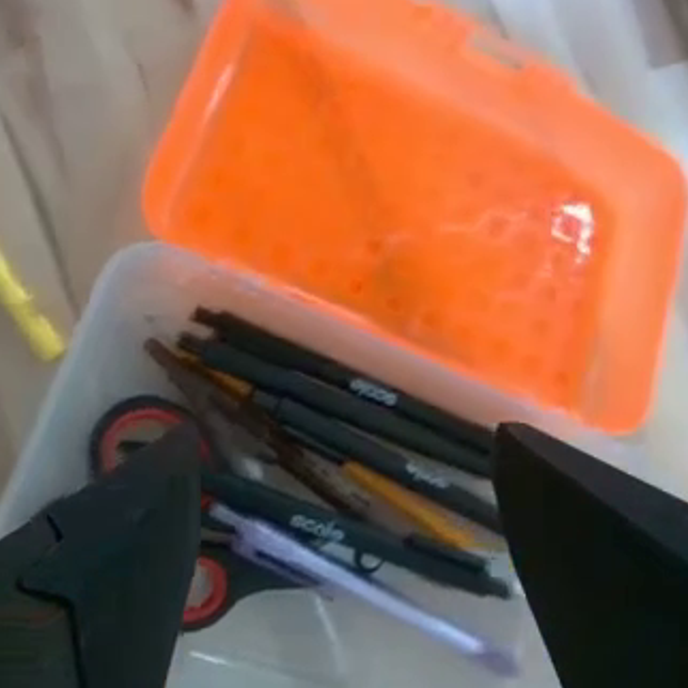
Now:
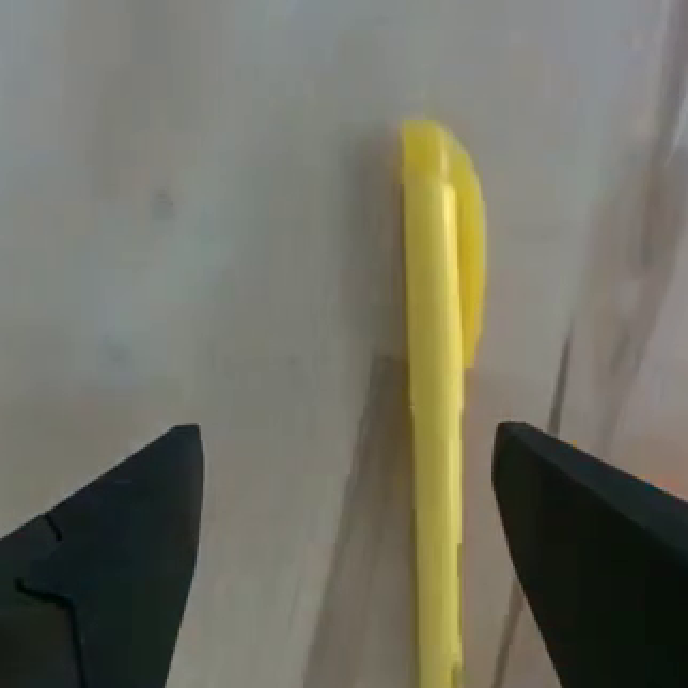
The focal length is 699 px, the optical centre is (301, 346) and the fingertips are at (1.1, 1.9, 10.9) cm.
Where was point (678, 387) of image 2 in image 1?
[81, 99]
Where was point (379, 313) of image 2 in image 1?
out of view
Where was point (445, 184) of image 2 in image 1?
out of view
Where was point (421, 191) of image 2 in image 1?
out of view
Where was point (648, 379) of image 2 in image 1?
[60, 102]
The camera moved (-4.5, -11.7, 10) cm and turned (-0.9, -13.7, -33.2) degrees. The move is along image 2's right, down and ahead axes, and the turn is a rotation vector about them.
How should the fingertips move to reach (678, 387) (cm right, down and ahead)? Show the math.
Match in image 1: (81, 99)
Lens distortion: small
With the camera's turn undone = (81, 99) rotated by (0.9, 13.7, 33.2) degrees = (414, 60)
Disparity in y = 60 - 387 = -327 px
Pixels from centre = 60 - 346 = -286 px
Depth = (focal length · move down - pixels from centre · move ahead) / disparity = (699 · (-11.7) - (-286) · 10) / (-327) = (-8178.3 - (-2860)) / (-327) = -5318.3 / (-327) = 16.3 cm
Right of the camera = (x - centre x) · depth / focal length = (678 - 301) · 16.3 / 699 = 8.8 cm
Down from the camera = (y - centre y) · depth / focal length = (387 - 346) · 16.3 / 699 = 1.0 cm
From the fingertips = (right, down, depth) - fingertips = (8.8, 1.0, 16.3) - (1.1, 1.9, 10.9) = (7.7, -0.9, 5.4) cm
Would the fingertips close on that exact spot? no
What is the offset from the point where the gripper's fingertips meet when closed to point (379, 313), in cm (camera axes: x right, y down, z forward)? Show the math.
Match in image 1: out of view, so can't triangulate
Depth ≈ 15.0 cm
Right of the camera = (x - centre x) · depth / focal length = (379 - 301) · 15.0 / 699 = 1.7 cm
Down from the camera = (y - centre y) · depth / focal length = (313 - 346) · 15.0 / 699 = -0.7 cm
From the fingertips = (right, down, depth) - fingertips = (1.7, -0.7, 15.0) - (1.1, 1.9, 10.9) = (0.6, -2.6, 4.1) cm
Would the fingertips close on that exact spot? no
